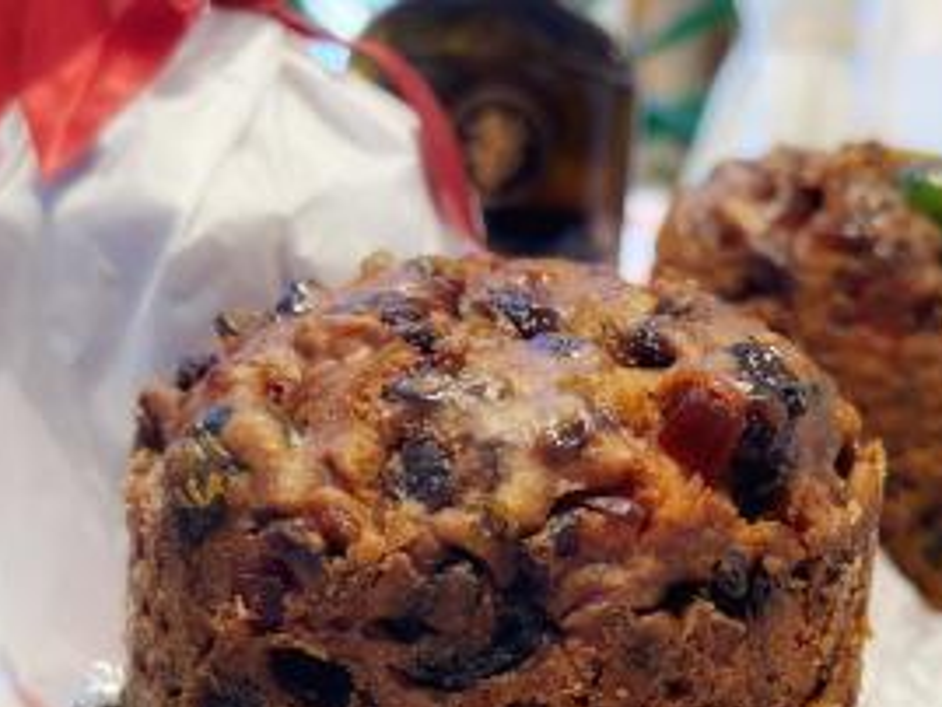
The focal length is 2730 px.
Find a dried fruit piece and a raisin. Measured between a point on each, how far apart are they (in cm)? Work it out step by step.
Dried fruit piece: at (201, 484), depth ≈ 37.6 cm
Raisin: at (488, 656), depth ≈ 36.5 cm
Difference across the image ≈ 4.6 cm
Depth difference = 37.6 - 36.5 = 1.1 cm
Straight-line distance = √(difference across the image² + depth difference²) = √(4.6² + 1.1²) = 4.7 cm
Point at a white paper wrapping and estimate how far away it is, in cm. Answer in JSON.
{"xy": [148, 299], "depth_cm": 48.7}
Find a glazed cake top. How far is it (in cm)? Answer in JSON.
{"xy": [513, 425], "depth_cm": 36.6}
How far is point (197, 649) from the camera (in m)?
0.383
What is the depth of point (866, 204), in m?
0.536
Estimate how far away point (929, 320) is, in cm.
53.2
